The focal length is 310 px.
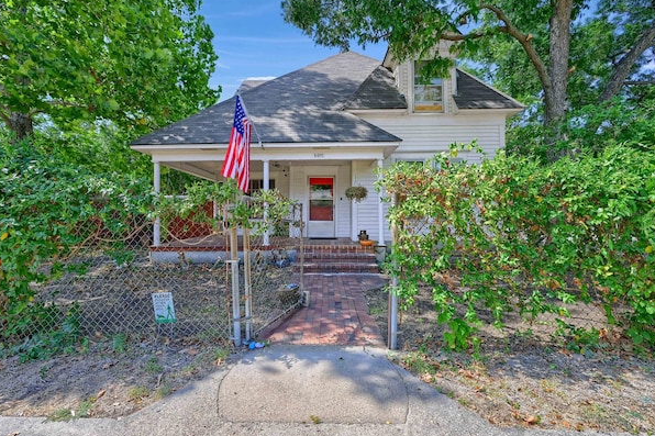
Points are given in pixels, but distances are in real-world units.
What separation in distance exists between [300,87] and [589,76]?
1140cm

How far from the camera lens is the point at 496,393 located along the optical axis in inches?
109

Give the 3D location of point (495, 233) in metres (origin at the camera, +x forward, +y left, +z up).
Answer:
(3.20, -1.70, -0.16)

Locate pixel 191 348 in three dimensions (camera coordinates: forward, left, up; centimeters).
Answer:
(348, 157, -151)

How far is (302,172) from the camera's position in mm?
11244

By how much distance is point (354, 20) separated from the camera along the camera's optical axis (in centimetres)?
735

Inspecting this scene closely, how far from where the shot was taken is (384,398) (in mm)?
2669

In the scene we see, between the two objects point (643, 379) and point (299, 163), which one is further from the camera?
point (299, 163)

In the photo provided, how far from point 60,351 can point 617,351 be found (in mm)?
6173

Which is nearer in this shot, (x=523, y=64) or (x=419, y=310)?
(x=419, y=310)

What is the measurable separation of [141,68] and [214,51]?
21.2 feet

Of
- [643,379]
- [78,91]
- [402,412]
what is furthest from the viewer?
[78,91]

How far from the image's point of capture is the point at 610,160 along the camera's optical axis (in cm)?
313

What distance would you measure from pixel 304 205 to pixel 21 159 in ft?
27.2

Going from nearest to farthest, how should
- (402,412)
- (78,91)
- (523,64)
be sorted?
(402,412)
(78,91)
(523,64)

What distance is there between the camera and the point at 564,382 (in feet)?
9.75

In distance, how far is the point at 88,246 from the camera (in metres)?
3.39

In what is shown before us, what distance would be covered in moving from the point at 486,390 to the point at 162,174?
1591 cm

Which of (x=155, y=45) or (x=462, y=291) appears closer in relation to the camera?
(x=462, y=291)

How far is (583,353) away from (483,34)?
8041 mm

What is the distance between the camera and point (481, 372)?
309 centimetres

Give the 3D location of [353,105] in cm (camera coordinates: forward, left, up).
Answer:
(981, -80, 356)

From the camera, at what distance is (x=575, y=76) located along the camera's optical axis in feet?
38.8
